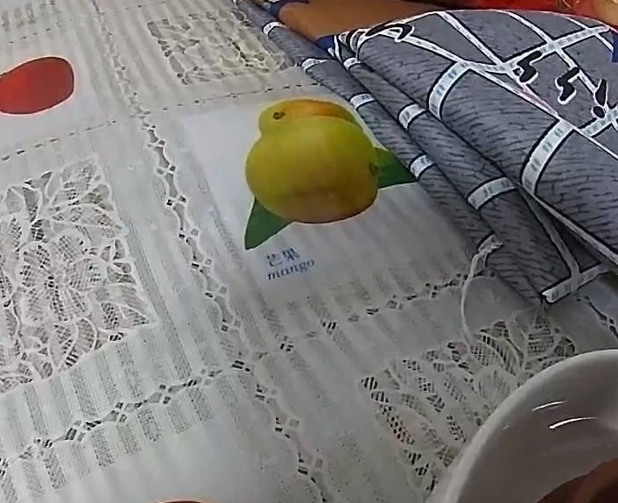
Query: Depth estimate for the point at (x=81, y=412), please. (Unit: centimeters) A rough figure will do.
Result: Approximately 14 cm
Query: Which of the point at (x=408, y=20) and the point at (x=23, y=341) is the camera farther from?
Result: The point at (x=408, y=20)
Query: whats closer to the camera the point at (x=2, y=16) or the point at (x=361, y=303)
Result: The point at (x=361, y=303)
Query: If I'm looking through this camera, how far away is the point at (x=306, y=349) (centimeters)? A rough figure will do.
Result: Approximately 16 cm
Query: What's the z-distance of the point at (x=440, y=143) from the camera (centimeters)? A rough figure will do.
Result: Approximately 19 cm
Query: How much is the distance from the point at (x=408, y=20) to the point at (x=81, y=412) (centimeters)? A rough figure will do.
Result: Approximately 19 cm
